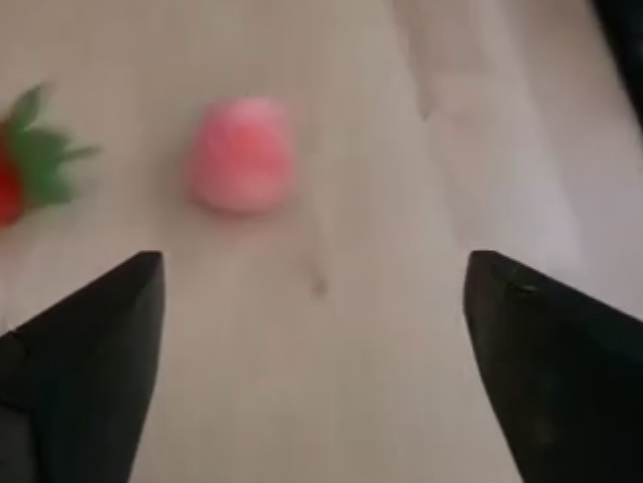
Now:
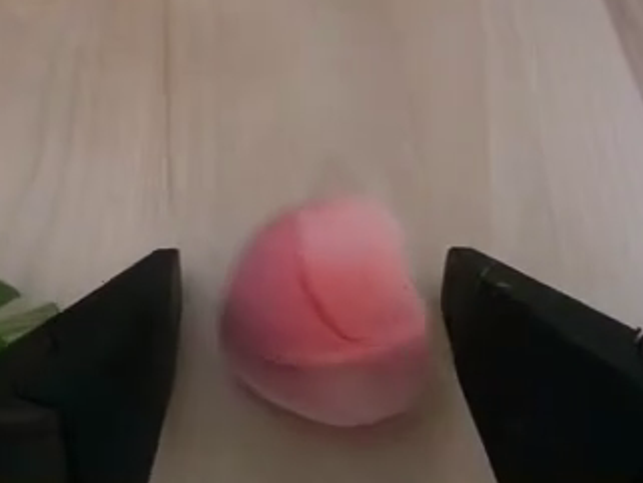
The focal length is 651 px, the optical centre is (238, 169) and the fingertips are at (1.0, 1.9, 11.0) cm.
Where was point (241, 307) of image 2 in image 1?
[196, 149]
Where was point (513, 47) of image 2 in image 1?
[340, 26]
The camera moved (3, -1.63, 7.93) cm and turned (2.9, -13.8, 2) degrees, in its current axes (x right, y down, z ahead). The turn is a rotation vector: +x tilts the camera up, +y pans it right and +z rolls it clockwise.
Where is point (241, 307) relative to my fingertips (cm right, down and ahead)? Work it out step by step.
In image 1: (196, 149)
Lens distortion: small
With the camera's turn undone = (196, 149) rotated by (-2.9, 13.8, -2) degrees = (354, 181)
Shift in y = 181 - 307 = -126 px
Pixels from centre = 181 - 169 = 12 px
Depth = (focal length * move down - pixels from centre * move ahead) / shift = (651 * (-1.63) - 12 * 7.93) / (-126) = (-1061.13 - 95.16) / (-126) = -1156.29 / (-126) = 9.2 cm
Right of the camera = (x - centre x) * depth / focal length = (241 - 238) * 9.2 / 651 = 0.0 cm
Down from the camera = (y - centre y) * depth / focal length = (307 - 169) * 9.2 / 651 = 2.0 cm
Offset = (right, down, depth) - fingertips = (0.0, 2.0, 9.2) - (1.0, 1.9, 11.0) = (-1.0, 0.1, -1.8) cm
Is that point where the fingertips would close? yes
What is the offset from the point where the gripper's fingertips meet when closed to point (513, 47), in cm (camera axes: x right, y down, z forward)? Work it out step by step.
In image 1: (340, 26)
Lens distortion: small, but the parallax is too slight for a reliable depth
Depth by eye ≈ 13.3 cm
Right of the camera = (x - centre x) * depth / focal length = (513 - 238) * 13.3 / 651 = 5.6 cm
Down from the camera = (y - centre y) * depth / focal length = (47 - 169) * 13.3 / 651 = -2.5 cm
Offset = (right, down, depth) - fingertips = (5.6, -2.5, 13.3) - (1.0, 1.9, 11.0) = (4.6, -4.4, 2.3) cm
Is that point where the fingertips would close? no
